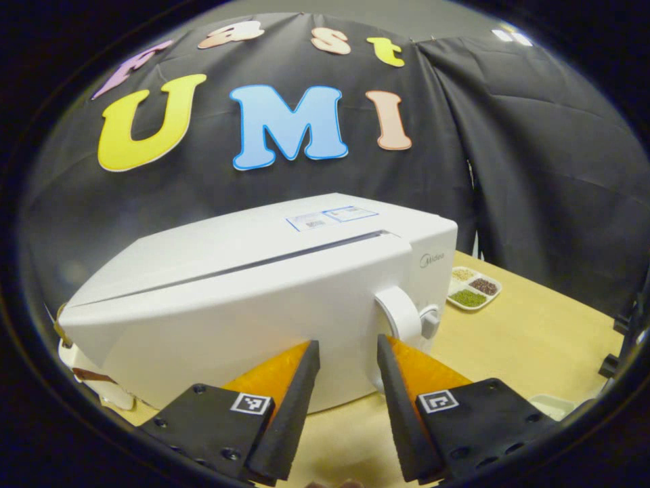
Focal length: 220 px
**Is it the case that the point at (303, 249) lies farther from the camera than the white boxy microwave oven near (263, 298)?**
Yep

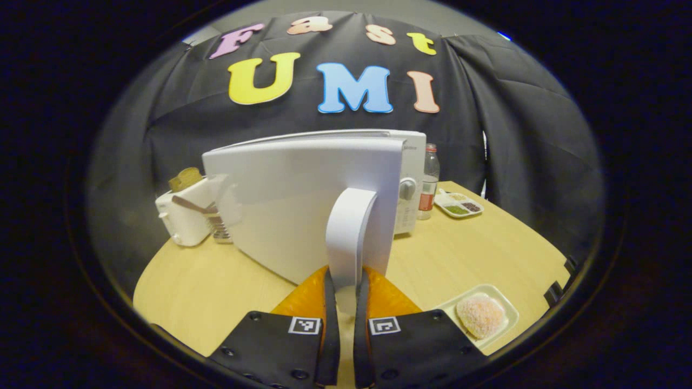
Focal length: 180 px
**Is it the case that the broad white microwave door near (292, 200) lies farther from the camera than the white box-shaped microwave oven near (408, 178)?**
Nope

